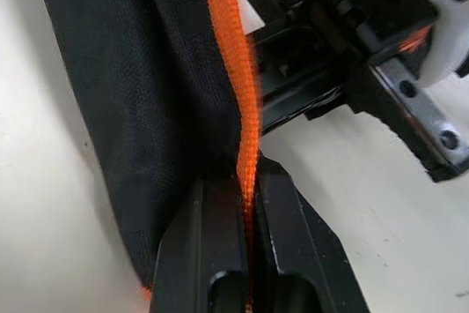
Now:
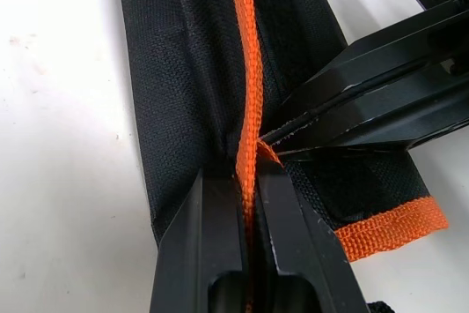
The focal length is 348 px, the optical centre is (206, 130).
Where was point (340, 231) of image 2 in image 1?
hidden
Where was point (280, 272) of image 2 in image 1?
on the gripper
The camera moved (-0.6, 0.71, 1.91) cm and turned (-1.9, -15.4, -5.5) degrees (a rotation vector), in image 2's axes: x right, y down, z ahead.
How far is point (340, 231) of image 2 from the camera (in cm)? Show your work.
Same point in image 1: hidden, so can't triangulate
Estimated depth ≈ 9.4 cm
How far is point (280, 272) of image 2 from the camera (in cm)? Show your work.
Same point in image 1: it moves with the camera, so can't triangulate
Estimated depth ≈ 5.8 cm
